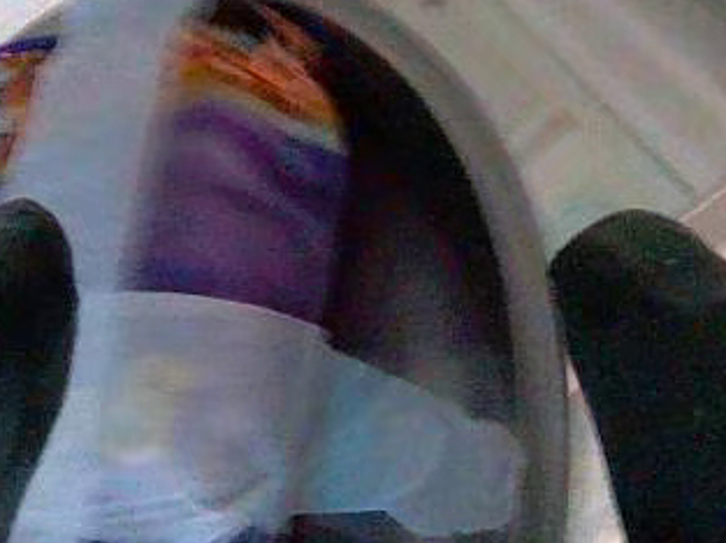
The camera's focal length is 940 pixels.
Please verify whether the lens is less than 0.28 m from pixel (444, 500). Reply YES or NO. YES
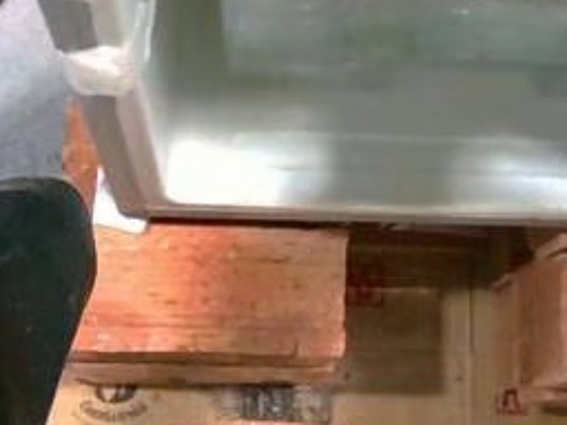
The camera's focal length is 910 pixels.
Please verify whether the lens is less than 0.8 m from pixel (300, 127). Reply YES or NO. YES
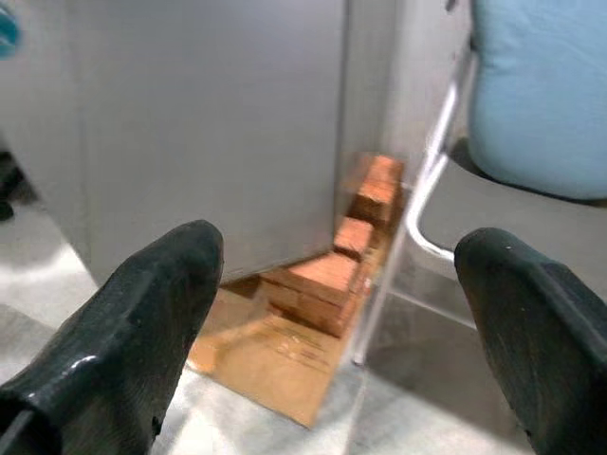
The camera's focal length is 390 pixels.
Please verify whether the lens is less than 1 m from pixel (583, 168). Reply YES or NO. YES
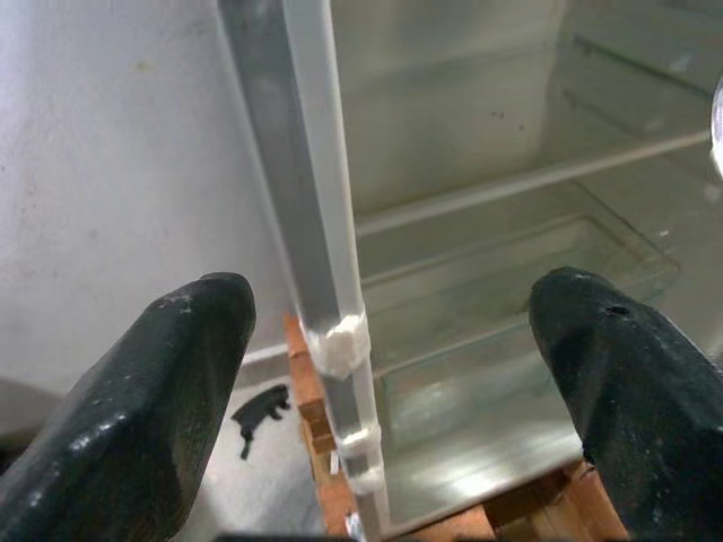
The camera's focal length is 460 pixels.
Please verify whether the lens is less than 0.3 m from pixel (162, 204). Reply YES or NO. NO
